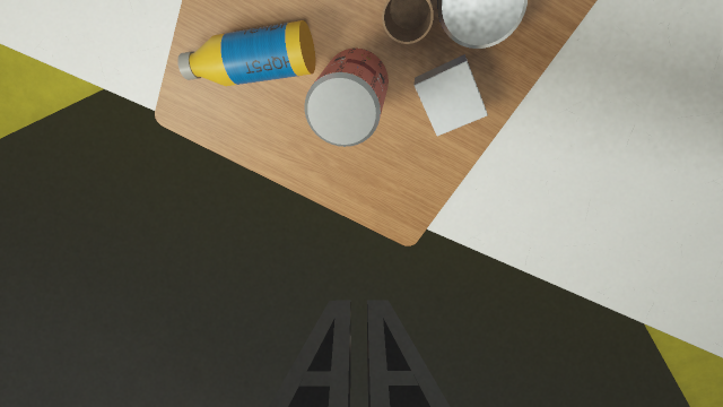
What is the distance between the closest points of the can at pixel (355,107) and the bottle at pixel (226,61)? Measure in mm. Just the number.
10
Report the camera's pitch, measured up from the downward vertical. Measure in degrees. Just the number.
32
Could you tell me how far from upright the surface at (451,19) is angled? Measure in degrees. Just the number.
89
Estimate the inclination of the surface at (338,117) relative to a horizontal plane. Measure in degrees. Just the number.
0
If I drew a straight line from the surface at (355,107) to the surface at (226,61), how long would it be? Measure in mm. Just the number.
157
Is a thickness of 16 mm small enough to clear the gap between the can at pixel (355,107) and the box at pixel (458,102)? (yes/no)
yes
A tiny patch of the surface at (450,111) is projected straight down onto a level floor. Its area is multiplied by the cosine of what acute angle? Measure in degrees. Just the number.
0
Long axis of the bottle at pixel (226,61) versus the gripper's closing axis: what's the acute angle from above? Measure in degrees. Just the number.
10
